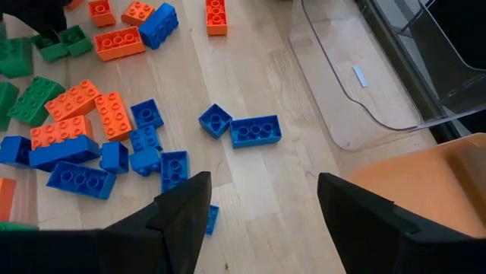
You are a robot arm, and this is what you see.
Lateral shift needed to align the end effector with the blue block at (81,180)?
[A] right: 205 mm [B] left: 205 mm
=> [B] left: 205 mm
Estimate how far the green block at (44,90) sits to the left or right of the gripper tips.
[A] left: 276 mm [B] right: 276 mm
=> [A] left: 276 mm
The gripper needs to line up with the orange block at (117,125); what side-to-side move does that take?
[A] right: 173 mm [B] left: 173 mm
=> [B] left: 173 mm
Distance the end effector must still advance to draw even with the green block at (44,90)?
[A] 1012 mm [B] 230 mm [C] 482 mm [D] 110 mm
=> [B] 230 mm
What's the forward offset of the orange block at (117,125) from the fingertips along the tool axis?
[A] 55 mm [B] 204 mm [C] 391 mm [D] 106 mm
=> [B] 204 mm
would 360 mm of forward travel leave the gripper short of the blue block at (81,180)
[A] No [B] Yes
=> [A] No
